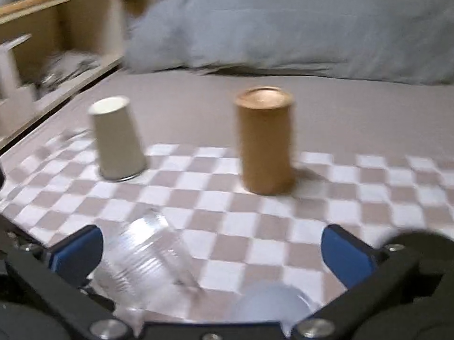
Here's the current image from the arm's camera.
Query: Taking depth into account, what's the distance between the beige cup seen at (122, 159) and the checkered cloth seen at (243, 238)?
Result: Straight line: 219 mm.
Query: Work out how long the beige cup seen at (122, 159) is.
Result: Around 121 mm long.
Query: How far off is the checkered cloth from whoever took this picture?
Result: The camera is 381 mm from the checkered cloth.
